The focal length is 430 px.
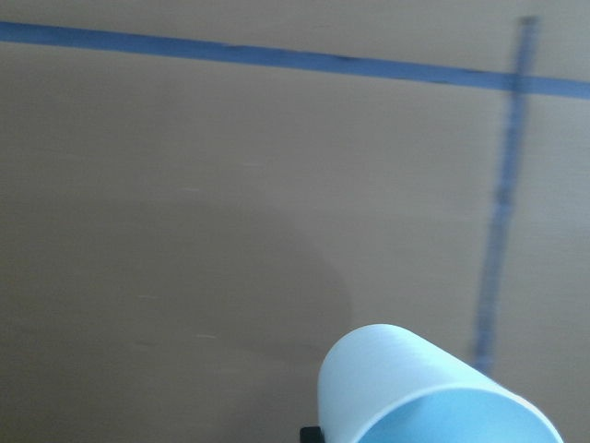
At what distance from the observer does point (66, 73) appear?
220 millimetres

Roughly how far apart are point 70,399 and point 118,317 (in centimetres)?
5.1

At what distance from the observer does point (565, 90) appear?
0.255m

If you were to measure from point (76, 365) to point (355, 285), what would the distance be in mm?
157

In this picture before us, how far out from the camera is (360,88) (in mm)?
240

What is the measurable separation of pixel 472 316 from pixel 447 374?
10.1cm

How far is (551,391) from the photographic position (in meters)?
0.266

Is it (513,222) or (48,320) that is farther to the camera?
(513,222)

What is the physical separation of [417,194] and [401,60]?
0.249ft

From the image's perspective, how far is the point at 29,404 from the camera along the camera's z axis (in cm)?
22.6

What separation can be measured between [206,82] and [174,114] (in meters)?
0.024

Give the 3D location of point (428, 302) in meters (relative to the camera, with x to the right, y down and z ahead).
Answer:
(0.078, 0.046, 0.252)

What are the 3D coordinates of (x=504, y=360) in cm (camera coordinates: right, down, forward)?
(12.7, 8.3, 26.0)

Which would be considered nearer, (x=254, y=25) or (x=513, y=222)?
(x=254, y=25)

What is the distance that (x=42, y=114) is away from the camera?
22.0 centimetres

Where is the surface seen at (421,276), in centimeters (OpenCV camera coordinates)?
(7.4, 3.1, 25.1)

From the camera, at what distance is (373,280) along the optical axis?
0.810ft

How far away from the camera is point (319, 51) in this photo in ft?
0.773

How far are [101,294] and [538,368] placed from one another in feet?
0.856

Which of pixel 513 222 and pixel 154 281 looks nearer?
pixel 154 281

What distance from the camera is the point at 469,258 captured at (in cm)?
25.4
